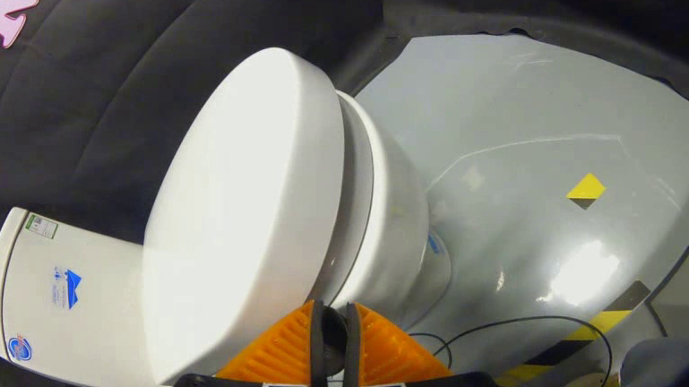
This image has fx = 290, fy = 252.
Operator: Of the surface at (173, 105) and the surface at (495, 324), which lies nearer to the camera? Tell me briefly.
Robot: Should be the surface at (495, 324).
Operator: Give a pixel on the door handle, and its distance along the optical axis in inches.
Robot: I can't tell, because I don't see any door handle.
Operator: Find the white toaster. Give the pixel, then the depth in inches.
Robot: I can't see the white toaster here.
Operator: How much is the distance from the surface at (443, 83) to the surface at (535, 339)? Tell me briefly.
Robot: I'd say 22.2 inches.
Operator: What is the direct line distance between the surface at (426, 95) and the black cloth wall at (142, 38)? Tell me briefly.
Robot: About 26.3 inches, straight-line.
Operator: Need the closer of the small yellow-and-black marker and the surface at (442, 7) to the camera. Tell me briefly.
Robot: It's the small yellow-and-black marker.
